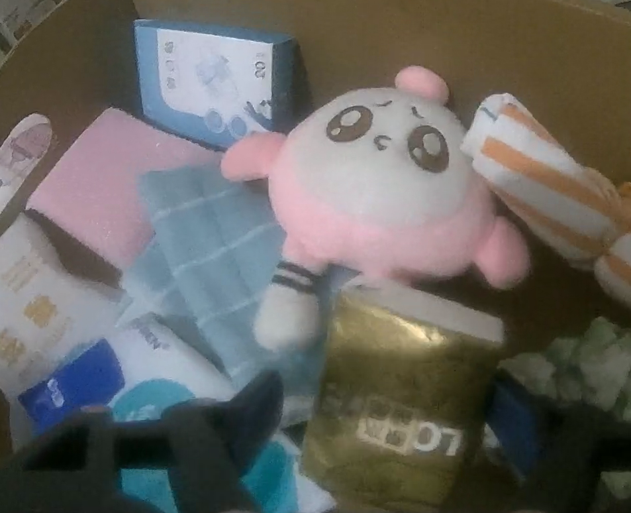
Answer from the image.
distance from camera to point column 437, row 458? 132 mm
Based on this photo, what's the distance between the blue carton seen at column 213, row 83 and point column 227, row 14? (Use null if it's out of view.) 42 mm
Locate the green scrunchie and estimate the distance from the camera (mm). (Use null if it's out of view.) column 604, row 362, 159 mm
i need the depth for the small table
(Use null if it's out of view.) null
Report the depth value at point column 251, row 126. 271 mm
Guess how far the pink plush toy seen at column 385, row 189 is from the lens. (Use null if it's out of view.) 181 mm
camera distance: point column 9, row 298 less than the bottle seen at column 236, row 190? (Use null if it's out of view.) null
